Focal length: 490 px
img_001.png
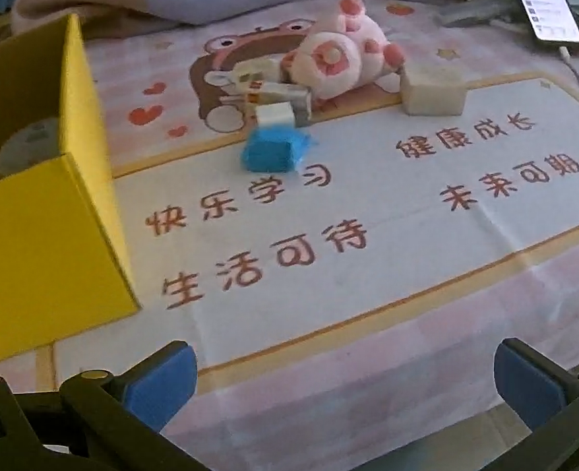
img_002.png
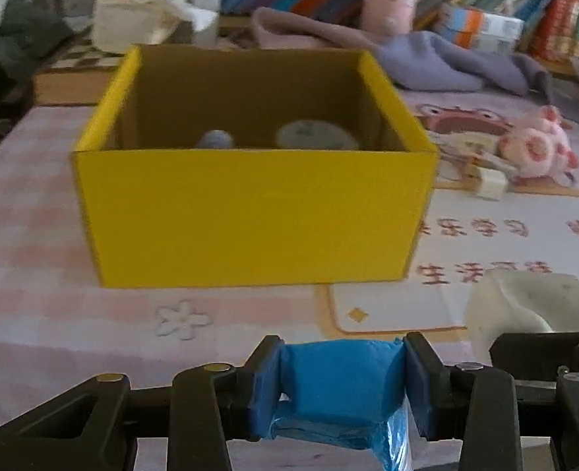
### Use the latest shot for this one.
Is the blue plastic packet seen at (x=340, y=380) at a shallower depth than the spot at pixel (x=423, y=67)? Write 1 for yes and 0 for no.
1

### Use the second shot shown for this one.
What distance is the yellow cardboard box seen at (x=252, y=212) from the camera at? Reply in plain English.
It's 322 mm away.

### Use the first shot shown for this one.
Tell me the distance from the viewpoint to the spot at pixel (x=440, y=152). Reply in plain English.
Close to 369 mm.

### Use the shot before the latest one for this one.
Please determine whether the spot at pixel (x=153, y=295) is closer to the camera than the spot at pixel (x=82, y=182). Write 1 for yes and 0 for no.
0

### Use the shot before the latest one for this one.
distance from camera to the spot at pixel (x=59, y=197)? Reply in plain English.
Roughly 209 mm from the viewpoint.

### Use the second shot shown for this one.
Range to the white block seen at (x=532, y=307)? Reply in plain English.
About 182 mm.

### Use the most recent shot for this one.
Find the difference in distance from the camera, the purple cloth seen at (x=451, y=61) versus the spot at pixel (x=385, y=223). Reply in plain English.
Around 371 mm deeper.

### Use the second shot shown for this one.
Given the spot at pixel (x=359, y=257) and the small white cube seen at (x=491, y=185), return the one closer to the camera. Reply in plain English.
The spot at pixel (x=359, y=257) is closer to the camera.

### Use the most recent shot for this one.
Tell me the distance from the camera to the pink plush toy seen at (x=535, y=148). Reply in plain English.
Around 480 mm.

